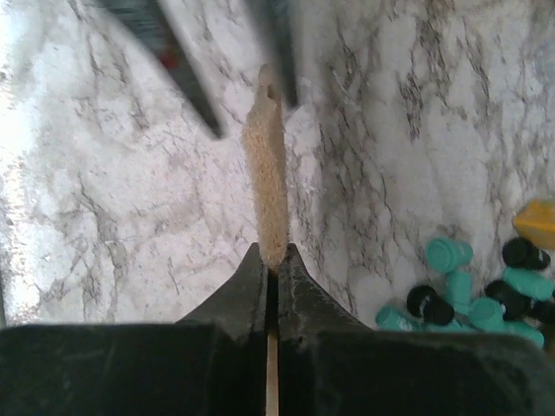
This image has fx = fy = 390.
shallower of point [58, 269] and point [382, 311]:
point [58, 269]
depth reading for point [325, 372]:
1.3 inches
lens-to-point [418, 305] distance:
15.9 inches
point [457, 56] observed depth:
15.9 inches
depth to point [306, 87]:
14.3 inches
